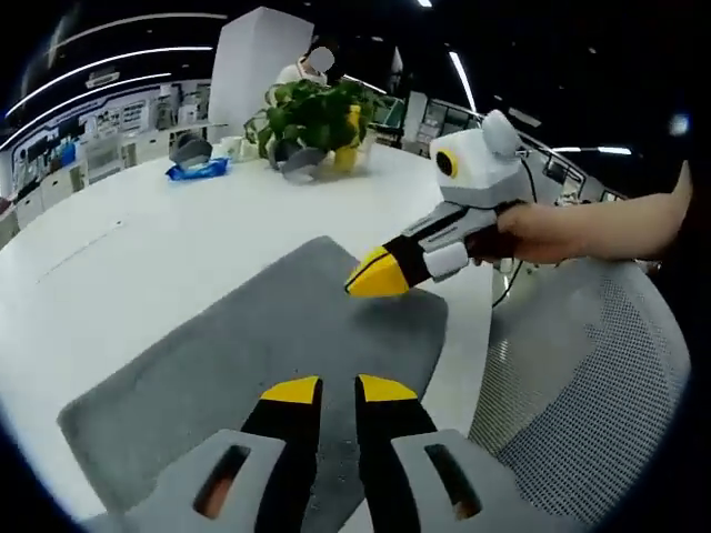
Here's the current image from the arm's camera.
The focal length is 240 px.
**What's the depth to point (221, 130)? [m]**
Maybe 2.349 m.

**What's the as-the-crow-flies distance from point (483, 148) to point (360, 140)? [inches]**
My estimate is 21.5 in.

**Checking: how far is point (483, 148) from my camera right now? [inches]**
Estimated at 5.5 in.

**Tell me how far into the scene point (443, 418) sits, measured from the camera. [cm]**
I'd estimate 15.5 cm.

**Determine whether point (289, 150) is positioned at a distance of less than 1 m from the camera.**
Yes.

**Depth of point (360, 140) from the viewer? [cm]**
Somewhere near 60.5 cm.

